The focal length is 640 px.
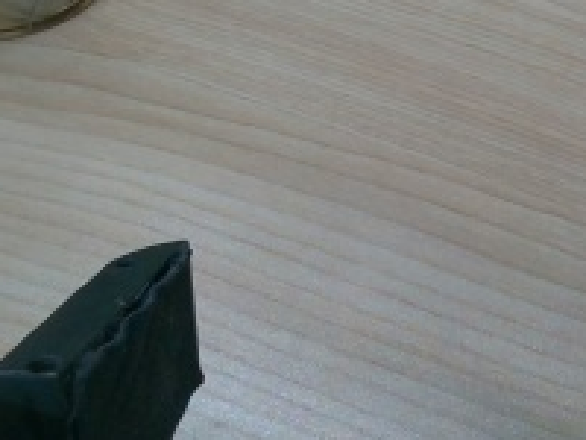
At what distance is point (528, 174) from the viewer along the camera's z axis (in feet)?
0.53

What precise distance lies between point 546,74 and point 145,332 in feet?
0.49

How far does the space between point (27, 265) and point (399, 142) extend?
0.10 metres

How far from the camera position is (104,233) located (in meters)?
0.16

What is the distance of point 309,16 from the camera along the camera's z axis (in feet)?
0.67

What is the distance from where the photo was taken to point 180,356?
0.302 feet

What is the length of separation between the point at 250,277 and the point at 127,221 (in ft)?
0.12

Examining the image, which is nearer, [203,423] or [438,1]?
[203,423]

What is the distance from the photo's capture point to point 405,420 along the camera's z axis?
12.9 cm

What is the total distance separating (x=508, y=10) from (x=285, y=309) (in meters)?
0.12

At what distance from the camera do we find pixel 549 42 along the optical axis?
18.8cm

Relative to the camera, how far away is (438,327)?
5.49 inches

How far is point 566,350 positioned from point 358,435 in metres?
0.05

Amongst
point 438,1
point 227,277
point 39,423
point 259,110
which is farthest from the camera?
point 438,1

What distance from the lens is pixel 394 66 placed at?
188 mm

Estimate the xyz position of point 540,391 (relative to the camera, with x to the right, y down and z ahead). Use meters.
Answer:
(0.053, 0.037, 0.128)

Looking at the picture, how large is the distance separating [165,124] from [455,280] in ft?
0.30

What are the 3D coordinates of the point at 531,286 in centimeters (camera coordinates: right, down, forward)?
(5.6, 1.5, 14.2)

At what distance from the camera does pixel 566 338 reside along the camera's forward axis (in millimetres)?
134

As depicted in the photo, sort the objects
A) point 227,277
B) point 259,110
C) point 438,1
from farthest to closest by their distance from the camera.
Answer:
point 438,1 → point 259,110 → point 227,277

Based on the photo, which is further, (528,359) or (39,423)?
(528,359)

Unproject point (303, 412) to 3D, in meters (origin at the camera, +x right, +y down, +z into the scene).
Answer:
(0.003, 0.040, 0.132)
